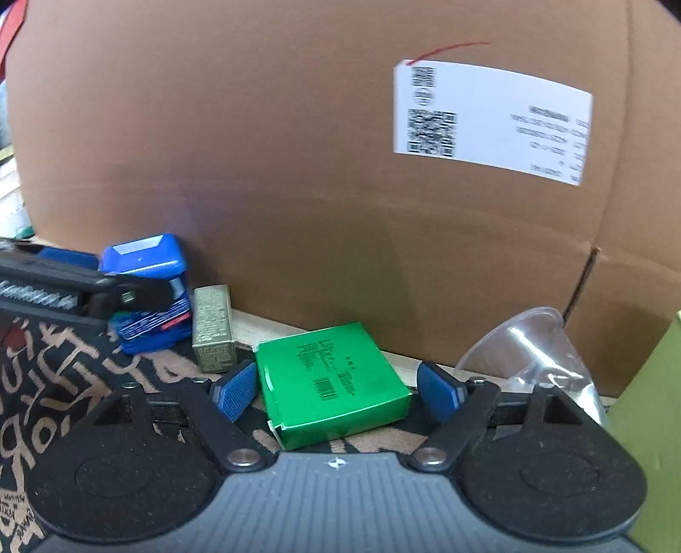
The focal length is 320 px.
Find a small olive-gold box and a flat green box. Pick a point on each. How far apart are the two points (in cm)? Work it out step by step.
Small olive-gold box: at (213, 328), depth ≈ 16.6 cm
Flat green box: at (332, 383), depth ≈ 14.0 cm
Difference across the image ≈ 6.9 cm
Depth difference = 16.6 - 14.0 = 2.6 cm
Total distance = √(difference across the image² + depth difference²) = √(6.9² + 2.6²) = 7.4 cm
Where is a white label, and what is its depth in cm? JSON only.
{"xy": [490, 119], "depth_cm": 9.6}
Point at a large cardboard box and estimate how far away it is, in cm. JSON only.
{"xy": [298, 170], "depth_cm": 13.9}
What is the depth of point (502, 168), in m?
0.105
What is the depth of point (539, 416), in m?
0.065
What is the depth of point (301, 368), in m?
0.147
